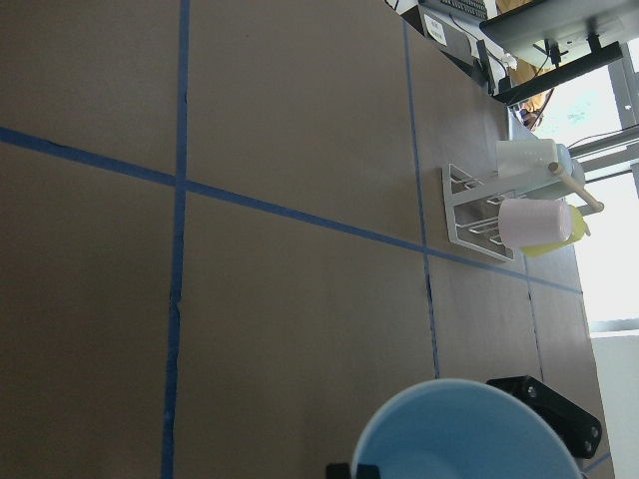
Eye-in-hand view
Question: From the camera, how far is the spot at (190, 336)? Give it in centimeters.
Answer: I'd estimate 36.9 cm.

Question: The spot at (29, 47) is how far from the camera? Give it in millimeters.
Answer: Around 324 mm.

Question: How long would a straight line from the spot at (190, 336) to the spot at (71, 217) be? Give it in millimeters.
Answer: ~125 mm

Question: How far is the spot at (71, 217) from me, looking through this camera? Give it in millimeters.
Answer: That's 322 mm.

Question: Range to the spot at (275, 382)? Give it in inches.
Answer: Depth: 16.6 in.

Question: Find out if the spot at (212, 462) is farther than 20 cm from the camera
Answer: Yes

